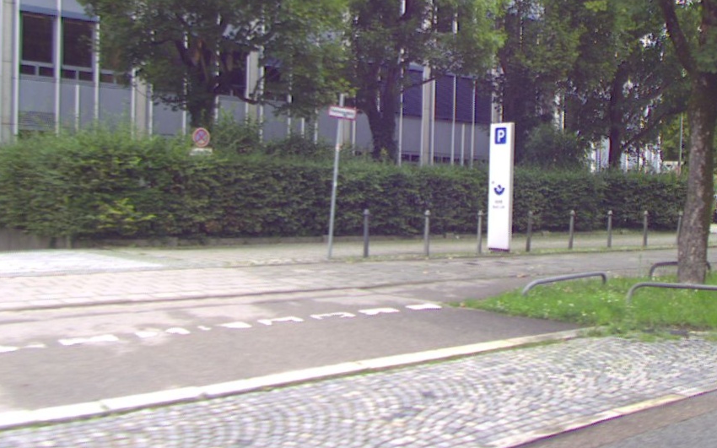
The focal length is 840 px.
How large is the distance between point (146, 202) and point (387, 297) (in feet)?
29.5

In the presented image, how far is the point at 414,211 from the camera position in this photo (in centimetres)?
2319

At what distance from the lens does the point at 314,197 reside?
820 inches

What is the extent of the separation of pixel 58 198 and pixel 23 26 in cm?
1214

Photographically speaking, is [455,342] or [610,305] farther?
[610,305]

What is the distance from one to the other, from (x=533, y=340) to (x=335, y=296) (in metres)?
2.96

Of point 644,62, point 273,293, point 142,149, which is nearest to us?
point 273,293

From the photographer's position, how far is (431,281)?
12566mm

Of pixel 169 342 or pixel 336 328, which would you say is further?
pixel 336 328

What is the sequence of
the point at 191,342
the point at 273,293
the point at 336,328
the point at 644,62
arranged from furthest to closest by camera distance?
the point at 644,62, the point at 273,293, the point at 336,328, the point at 191,342

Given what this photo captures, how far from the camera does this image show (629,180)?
29230 millimetres

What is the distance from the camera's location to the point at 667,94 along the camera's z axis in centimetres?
3145

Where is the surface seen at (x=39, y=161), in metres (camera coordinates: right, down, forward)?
(-7.31, -1.37, 19.44)

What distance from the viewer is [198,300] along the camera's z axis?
10098mm

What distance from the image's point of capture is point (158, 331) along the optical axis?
837 centimetres

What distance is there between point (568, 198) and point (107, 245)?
1519cm

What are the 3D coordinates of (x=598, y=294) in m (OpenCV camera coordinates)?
(3.07, 0.86, 10.62)

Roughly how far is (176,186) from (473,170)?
9288 millimetres

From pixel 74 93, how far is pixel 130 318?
19062 millimetres

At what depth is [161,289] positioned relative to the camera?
10587mm

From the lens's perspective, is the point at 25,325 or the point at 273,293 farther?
the point at 273,293

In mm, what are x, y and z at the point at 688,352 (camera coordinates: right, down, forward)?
(3374, 1261, 8453)

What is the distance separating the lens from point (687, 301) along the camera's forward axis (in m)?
10.2
